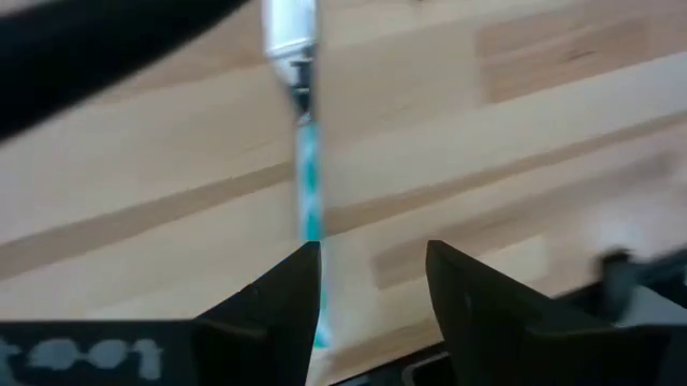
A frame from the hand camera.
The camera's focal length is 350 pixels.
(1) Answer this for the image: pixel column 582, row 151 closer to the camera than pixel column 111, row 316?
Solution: No
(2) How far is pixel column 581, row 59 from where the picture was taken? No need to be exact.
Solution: 19 centimetres from the camera.
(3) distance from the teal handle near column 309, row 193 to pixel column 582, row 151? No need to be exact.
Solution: They're about 17 centimetres apart.
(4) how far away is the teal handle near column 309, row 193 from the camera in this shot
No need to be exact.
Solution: Roughly 17 centimetres from the viewpoint.
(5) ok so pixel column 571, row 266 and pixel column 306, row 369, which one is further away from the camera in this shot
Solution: Looks like pixel column 571, row 266.
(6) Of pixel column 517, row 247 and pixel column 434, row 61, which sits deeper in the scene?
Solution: I'd go with pixel column 517, row 247.
